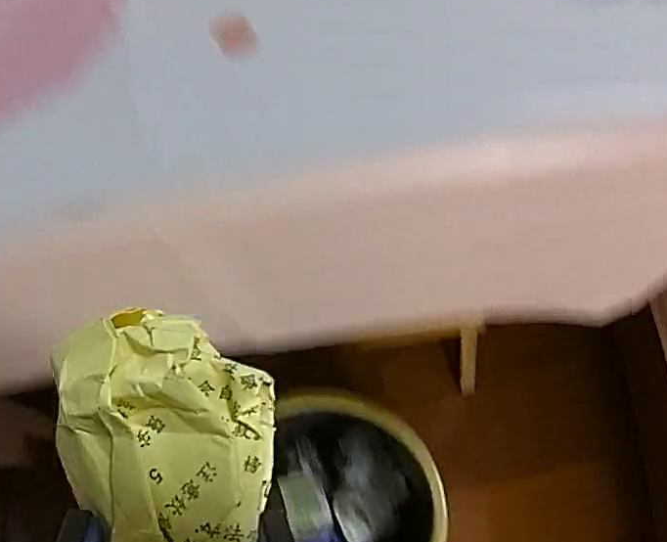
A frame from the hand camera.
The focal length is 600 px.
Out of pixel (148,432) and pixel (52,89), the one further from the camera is pixel (52,89).
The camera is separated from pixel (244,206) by 0.147 m.
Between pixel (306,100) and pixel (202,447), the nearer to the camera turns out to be pixel (202,447).
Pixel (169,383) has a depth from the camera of 0.100 m.
